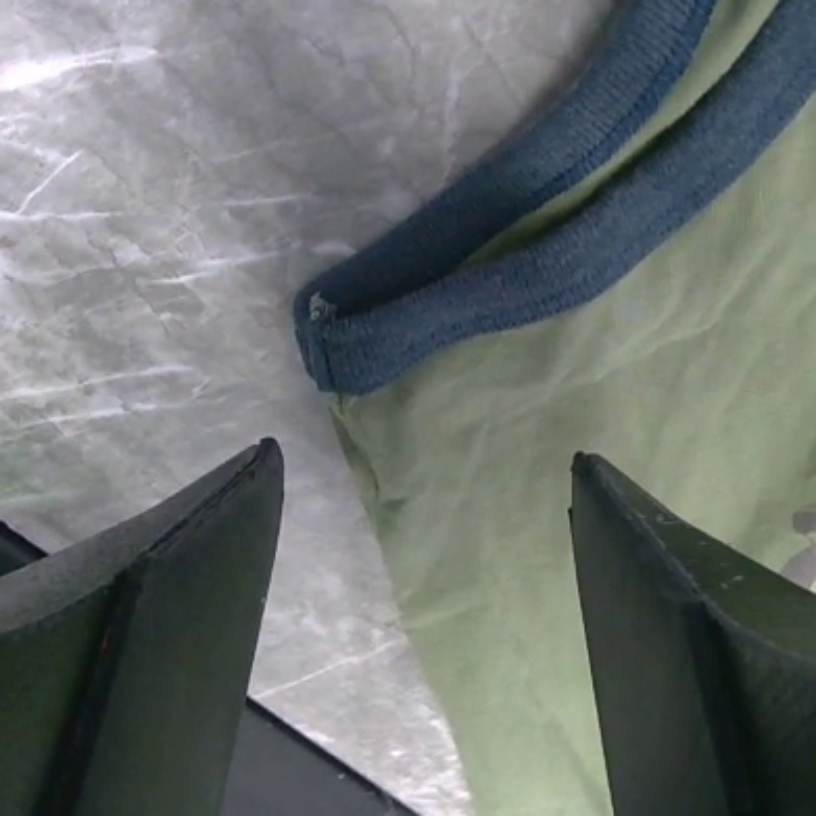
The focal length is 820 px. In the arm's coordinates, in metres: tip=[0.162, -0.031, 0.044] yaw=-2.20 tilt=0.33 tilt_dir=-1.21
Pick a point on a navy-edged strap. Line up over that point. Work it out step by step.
Navy-edged strap: at (368, 322)
Going straight down, the gripper lands at: (408, 392)
Error right in the picture ≈ -0.007 m
Error up in the picture ≈ 0.017 m
Picture right, in the arm's axes = (cos(yaw), sin(yaw)) = (cos(-2.20), sin(-2.20)) = (-0.589, -0.808)
Picture up, in the arm's axes = (-sin(yaw), cos(yaw)) = (0.808, -0.589)
Move = error right × picture right + error up × picture up = -0.007 × (-0.589, -0.808) + 0.017 × (0.808, -0.589) = (0.018, -0.004) m
New position = tip + move = (0.162, -0.031) + (0.018, -0.004) = (0.180, -0.035) m
Distance to move = √(0.018² + (-0.004)²) = 0.018 m
Lined up to begin with (within 0.02 m)? 0.018 < 0.02, so yes
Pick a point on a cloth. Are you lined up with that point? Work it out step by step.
Cloth: at (725, 299)
Going straight down, the gripper lands at: (408, 392)
Error right in the picture ≈ 0.071 m
Error up in the picture ≈ 0.010 m
Picture right, in the arm's axes = (cos(yaw), sin(yaw)) = (cos(-2.20), sin(-2.20)) = (-0.589, -0.808)
Picture up, in the arm's axes = (-sin(yaw), cos(yaw)) = (0.808, -0.589)
Move = error right × picture right + error up × picture up = 0.071 × (-0.589, -0.808) + 0.010 × (0.808, -0.589) = (-0.034, -0.063) m
New position = tip + move = (0.162, -0.031) + (-0.034, -0.063) = (0.128, -0.094) m
Distance to move = √((-0.034)² + (-0.063)²) = 0.072 m
Lined up (within 0.02 m)? 0.072 ≥ 0.02, so no
